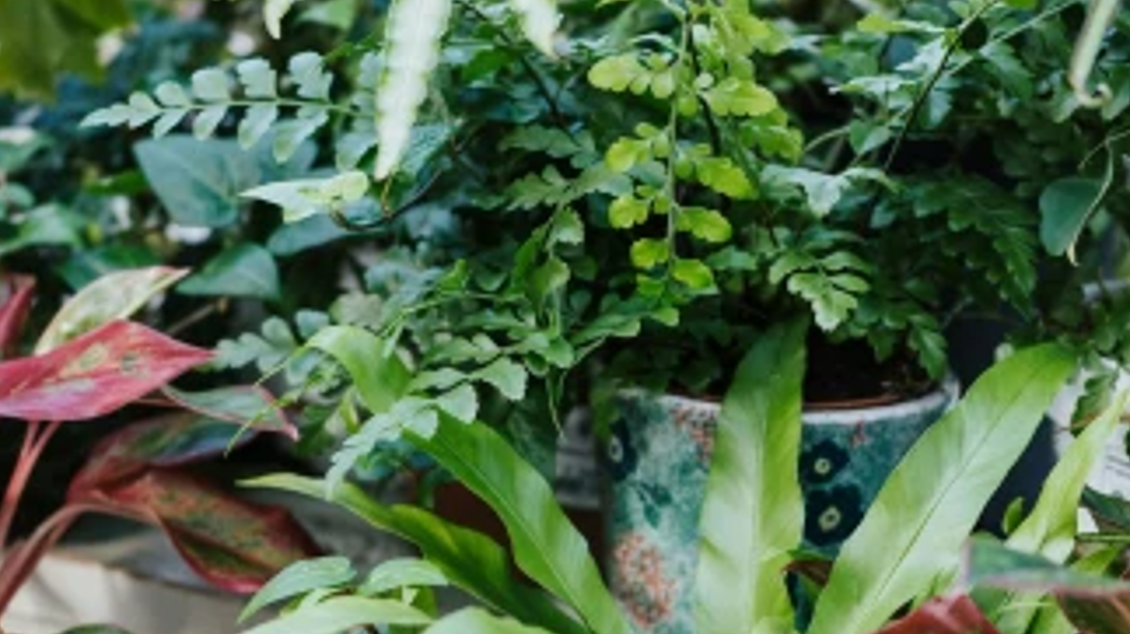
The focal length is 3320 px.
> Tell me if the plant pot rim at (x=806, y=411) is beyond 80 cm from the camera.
yes
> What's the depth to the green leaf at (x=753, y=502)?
108.3 cm
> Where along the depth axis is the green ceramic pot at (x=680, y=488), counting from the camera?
115.5 cm
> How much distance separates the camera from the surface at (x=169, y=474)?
119.8 cm
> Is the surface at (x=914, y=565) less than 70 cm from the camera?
no
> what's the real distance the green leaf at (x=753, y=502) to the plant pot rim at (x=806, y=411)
7.9 cm
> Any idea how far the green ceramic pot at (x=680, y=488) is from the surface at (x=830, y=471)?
5.3 cm
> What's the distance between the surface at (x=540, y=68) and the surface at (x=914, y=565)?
23.8 cm
